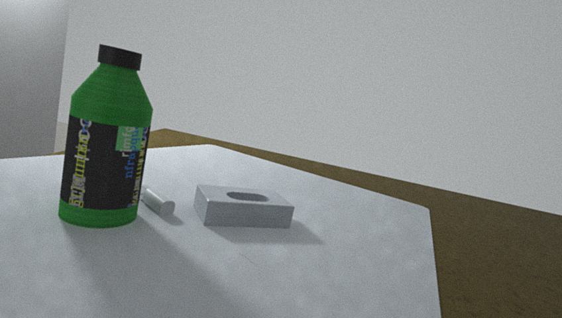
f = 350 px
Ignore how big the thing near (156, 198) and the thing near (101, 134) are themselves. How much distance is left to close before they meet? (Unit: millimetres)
15 mm
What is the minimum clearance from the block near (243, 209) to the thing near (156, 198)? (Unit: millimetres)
23 mm
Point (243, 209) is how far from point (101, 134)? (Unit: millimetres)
136 mm
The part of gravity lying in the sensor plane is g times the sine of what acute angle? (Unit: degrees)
80°
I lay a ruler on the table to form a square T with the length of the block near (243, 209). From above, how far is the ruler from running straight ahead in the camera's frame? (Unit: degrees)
25°
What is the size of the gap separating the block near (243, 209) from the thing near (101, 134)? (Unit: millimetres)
55 mm
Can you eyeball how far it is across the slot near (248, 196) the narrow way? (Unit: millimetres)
24 mm
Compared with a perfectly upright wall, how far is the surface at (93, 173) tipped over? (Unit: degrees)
0°
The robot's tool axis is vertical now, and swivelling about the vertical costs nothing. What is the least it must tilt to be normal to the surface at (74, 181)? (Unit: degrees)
90°
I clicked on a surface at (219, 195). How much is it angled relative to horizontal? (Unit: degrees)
0°
